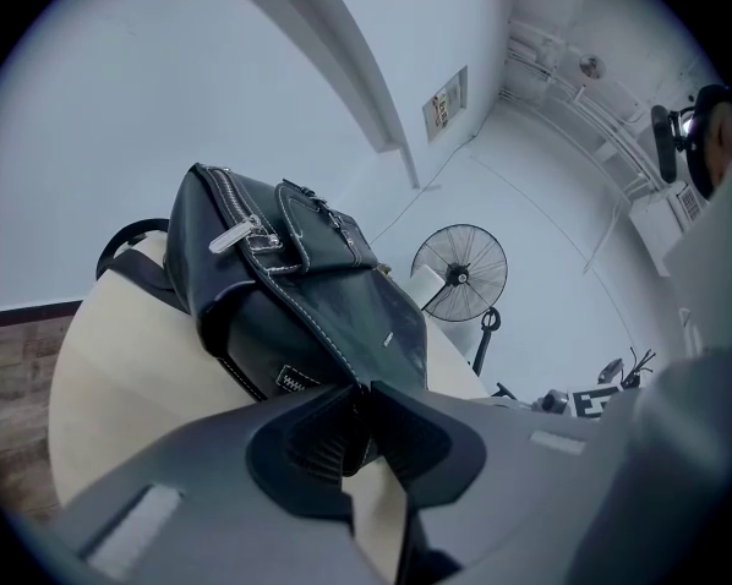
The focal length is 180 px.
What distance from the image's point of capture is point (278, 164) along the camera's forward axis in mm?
696

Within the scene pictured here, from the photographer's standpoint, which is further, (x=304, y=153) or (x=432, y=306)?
(x=432, y=306)

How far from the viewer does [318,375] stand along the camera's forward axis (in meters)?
0.106

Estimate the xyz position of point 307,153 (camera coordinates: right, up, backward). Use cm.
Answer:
(-27.7, 68.5, -76.1)

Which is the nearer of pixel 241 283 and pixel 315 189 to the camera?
pixel 241 283

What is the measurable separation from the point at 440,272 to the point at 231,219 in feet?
4.862

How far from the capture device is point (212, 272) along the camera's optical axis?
0.089m

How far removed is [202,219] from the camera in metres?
0.098

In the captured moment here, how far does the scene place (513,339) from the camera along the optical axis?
145.7 centimetres

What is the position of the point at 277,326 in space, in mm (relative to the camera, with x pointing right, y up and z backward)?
(-55, -21, -107)

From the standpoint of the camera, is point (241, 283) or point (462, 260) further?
point (462, 260)

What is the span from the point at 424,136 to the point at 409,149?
0.540 feet

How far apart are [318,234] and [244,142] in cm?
75.3

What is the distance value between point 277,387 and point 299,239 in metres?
0.105

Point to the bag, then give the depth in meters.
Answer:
(321, 293), 0.140 meters

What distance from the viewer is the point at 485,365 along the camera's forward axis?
153.2 centimetres

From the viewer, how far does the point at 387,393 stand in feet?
0.289

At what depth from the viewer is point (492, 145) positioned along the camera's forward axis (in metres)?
1.416
